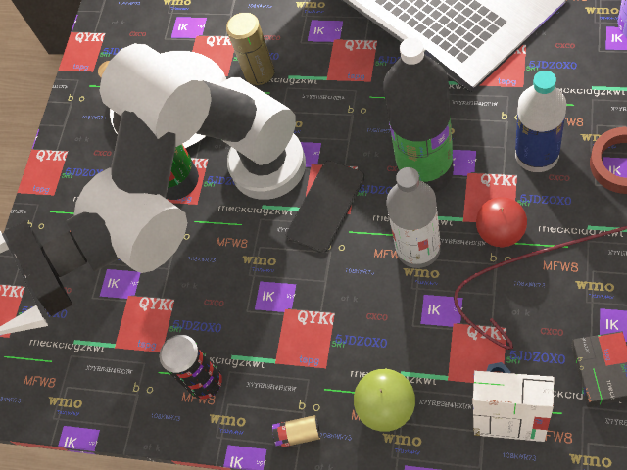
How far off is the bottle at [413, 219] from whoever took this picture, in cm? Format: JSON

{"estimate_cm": 121}

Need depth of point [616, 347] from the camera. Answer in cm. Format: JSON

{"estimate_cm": 121}

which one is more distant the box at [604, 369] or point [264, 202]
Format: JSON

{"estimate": "point [264, 202]"}

